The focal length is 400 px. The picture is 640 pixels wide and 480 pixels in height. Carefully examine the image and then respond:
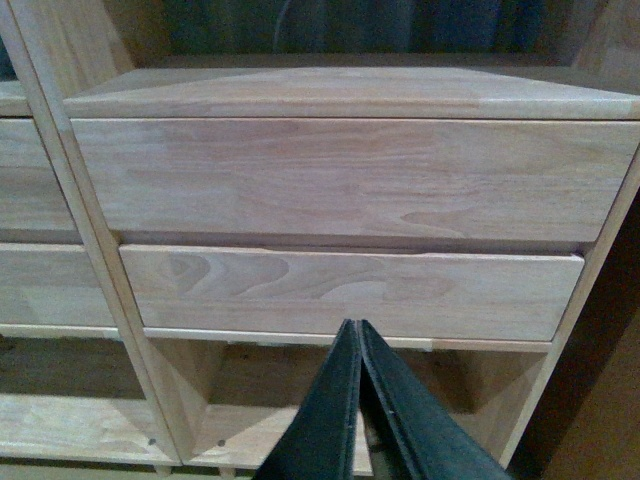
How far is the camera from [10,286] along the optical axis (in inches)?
20.70

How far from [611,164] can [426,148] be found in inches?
7.08

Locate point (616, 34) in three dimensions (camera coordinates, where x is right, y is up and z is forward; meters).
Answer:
(0.312, 0.221, 0.416)

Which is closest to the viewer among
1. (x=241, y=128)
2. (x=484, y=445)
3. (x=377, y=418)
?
(x=377, y=418)

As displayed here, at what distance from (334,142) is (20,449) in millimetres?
873

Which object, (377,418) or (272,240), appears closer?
(377,418)

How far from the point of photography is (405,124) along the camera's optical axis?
37.0 cm

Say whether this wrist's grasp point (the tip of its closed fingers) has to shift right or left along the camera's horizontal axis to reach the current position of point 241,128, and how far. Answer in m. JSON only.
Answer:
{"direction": "left", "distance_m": 0.083}

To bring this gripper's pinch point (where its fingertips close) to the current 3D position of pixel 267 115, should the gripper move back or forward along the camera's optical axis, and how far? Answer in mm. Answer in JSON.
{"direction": "forward", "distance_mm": 278}

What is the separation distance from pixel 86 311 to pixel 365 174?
16.75 inches

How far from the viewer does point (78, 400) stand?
2.819 ft

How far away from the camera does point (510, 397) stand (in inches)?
25.41

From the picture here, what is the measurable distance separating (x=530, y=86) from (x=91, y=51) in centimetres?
46.6

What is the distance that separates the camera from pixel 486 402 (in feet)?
2.449

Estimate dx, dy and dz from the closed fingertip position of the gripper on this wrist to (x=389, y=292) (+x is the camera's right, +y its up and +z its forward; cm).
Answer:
(7.7, -3.6, 38.6)

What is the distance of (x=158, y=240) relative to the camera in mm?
477

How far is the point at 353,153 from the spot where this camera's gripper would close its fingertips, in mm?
311

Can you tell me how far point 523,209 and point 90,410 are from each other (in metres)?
0.906

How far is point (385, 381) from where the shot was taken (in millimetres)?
75

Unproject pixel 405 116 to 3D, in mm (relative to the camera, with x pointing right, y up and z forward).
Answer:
(80, 119, 370)

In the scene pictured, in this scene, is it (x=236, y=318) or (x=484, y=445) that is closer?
(x=236, y=318)

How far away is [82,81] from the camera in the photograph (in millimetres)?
414

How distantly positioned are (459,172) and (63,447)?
881 millimetres

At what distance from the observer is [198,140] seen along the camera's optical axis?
394 millimetres

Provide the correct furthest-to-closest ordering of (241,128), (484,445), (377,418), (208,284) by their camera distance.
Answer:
(484,445)
(208,284)
(241,128)
(377,418)

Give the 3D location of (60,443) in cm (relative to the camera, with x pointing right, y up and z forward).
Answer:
(-51.4, -39.5, 78.1)
